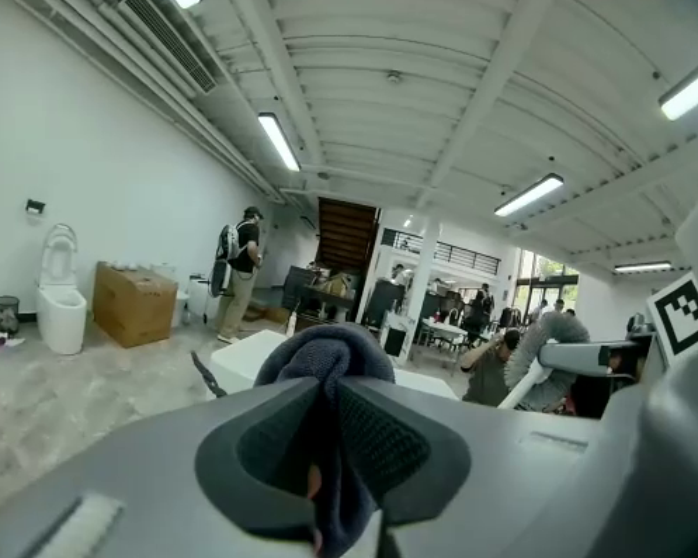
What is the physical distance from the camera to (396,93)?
5.066 feet

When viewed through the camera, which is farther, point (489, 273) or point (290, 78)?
point (489, 273)

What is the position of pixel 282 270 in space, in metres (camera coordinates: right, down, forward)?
(-1.637, -0.206, 5.092)

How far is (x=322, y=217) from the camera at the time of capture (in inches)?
180.96

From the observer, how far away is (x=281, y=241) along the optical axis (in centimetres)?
489.2

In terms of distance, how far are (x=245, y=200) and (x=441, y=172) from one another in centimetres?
338.6

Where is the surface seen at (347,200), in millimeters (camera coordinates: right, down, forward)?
(-13, -1494, 3869)

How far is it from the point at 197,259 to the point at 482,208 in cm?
487.7

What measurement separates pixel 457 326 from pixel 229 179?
4.948 meters

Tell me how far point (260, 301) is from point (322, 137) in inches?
120.15

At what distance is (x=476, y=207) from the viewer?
332.6 centimetres

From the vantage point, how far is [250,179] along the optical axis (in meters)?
3.311

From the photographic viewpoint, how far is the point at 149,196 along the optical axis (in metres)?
1.776

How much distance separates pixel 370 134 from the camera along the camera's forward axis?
2.229 meters

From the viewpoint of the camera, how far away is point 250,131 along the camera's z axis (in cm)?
234.9

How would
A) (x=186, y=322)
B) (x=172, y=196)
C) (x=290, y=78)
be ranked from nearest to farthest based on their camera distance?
(x=290, y=78), (x=172, y=196), (x=186, y=322)

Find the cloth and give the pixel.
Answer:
(326, 361)

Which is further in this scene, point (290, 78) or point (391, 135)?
point (391, 135)
